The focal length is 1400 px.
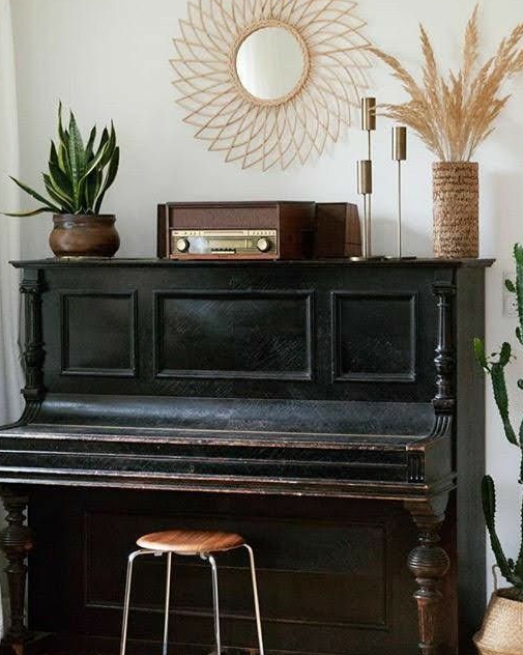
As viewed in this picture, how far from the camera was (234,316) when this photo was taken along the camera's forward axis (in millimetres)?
4788

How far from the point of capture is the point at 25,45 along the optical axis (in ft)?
17.7

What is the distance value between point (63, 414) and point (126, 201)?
2.80 ft

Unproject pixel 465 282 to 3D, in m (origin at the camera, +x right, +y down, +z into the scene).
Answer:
(0.67, -0.15, 4.58)

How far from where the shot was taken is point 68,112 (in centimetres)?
532

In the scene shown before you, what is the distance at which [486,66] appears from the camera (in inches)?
184

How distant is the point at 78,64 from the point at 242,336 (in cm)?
131

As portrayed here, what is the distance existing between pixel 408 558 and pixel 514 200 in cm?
127

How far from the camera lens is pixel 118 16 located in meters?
5.25

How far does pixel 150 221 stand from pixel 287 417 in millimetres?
1026

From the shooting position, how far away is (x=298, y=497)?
4703 millimetres

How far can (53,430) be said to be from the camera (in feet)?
15.4

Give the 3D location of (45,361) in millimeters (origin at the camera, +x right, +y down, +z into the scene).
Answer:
(-777, 121, 5044)

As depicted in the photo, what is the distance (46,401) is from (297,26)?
161 centimetres

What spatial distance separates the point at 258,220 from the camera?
15.2ft

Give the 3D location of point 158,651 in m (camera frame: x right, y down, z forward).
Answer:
(-0.36, 1.13, 4.92)

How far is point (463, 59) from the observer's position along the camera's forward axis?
4778 millimetres

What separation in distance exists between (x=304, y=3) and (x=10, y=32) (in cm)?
111
